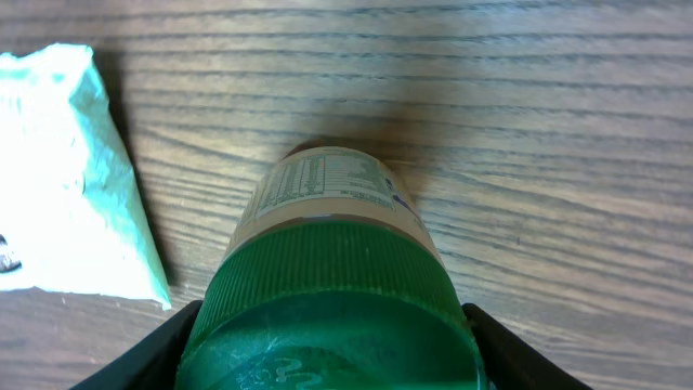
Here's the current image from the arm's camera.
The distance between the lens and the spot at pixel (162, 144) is 16 centimeters.
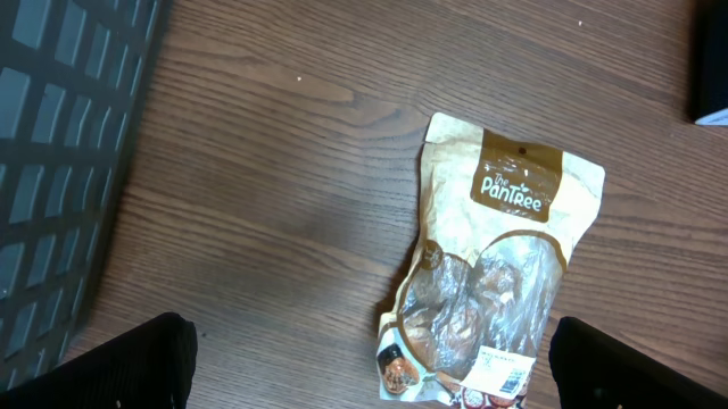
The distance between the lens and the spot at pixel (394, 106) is 30 centimeters.
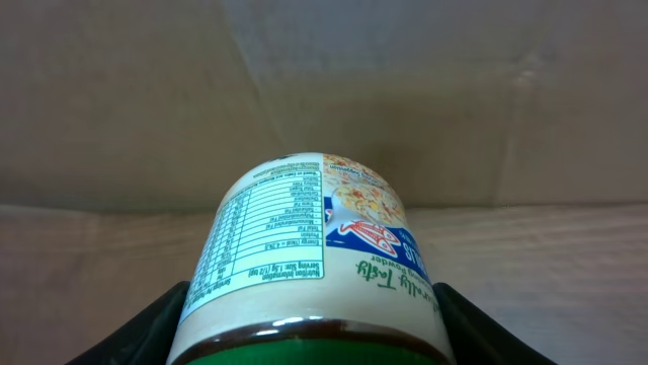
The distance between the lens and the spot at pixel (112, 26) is 18 centimeters.
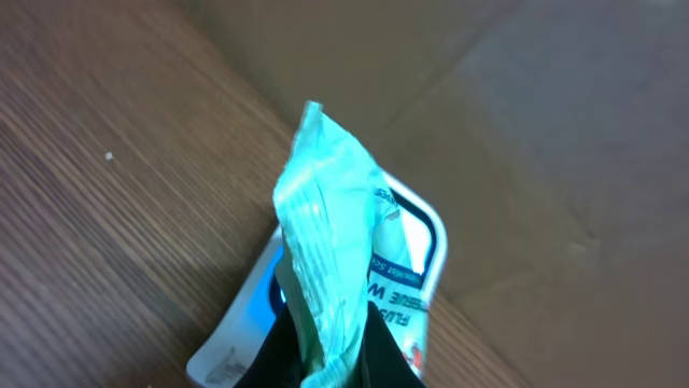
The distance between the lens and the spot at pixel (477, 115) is 23 centimeters.
